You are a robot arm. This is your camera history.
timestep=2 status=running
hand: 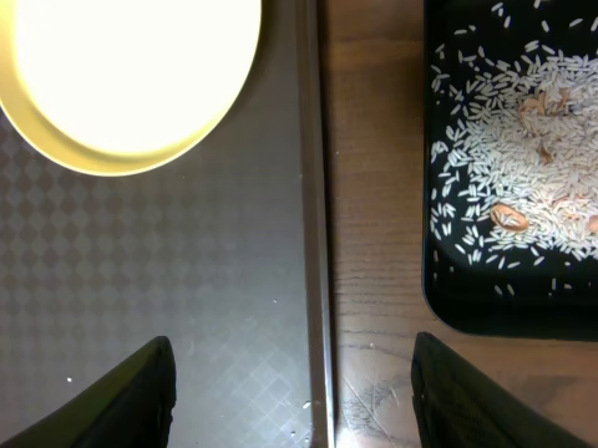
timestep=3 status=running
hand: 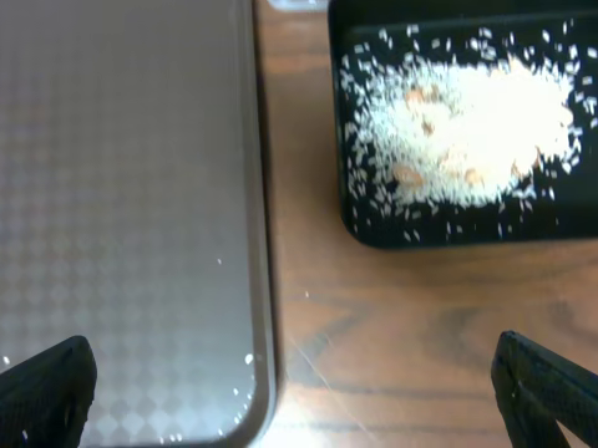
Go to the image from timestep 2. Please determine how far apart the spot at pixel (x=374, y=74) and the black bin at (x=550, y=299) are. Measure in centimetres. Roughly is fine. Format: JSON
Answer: {"answer_cm": 16}
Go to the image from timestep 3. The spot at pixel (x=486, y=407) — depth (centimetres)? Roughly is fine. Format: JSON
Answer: {"answer_cm": 25}
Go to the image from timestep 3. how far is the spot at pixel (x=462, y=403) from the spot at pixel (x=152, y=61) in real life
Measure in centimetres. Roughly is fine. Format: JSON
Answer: {"answer_cm": 33}
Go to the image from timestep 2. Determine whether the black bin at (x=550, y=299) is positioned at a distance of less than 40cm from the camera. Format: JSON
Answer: {"answer": true}
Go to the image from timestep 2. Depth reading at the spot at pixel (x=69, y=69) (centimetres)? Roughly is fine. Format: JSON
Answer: {"answer_cm": 26}
